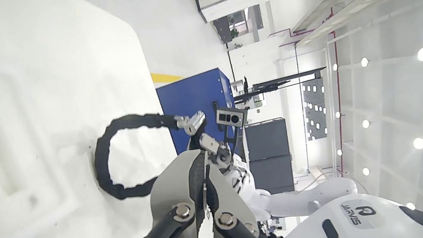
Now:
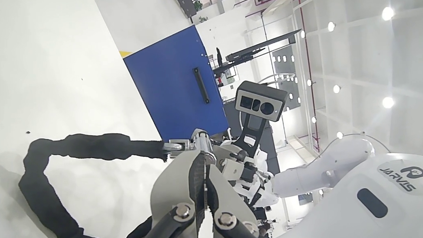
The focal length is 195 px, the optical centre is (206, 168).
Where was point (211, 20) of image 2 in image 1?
[246, 47]
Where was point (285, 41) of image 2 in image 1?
[312, 75]
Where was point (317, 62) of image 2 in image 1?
[347, 95]
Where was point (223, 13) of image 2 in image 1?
[257, 41]
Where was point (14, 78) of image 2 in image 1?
[84, 112]
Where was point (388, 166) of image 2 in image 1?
[349, 203]
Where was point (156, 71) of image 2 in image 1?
[183, 100]
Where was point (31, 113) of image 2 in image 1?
[91, 135]
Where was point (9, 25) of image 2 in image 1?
[84, 76]
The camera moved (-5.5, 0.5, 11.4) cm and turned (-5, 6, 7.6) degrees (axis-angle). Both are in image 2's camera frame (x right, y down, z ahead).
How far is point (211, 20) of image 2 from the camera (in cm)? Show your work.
In image 1: (246, 47)
Lens distortion: too large to triangulate
Depth ≈ 605.6 cm
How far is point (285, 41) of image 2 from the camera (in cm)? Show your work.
In image 1: (312, 75)
Lens distortion: too large to triangulate
Depth ≈ 269.5 cm
